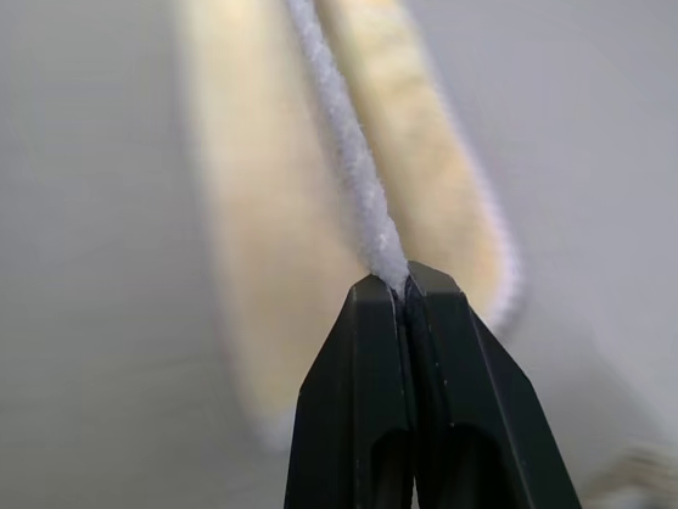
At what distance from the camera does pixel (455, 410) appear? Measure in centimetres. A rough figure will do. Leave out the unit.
6

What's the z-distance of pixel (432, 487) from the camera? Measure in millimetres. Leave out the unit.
64

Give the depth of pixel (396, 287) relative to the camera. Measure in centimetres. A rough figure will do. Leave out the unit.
8

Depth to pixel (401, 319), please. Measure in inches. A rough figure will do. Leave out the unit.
3

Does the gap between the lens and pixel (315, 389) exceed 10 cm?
no

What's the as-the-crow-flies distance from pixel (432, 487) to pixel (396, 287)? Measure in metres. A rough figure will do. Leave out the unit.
0.03

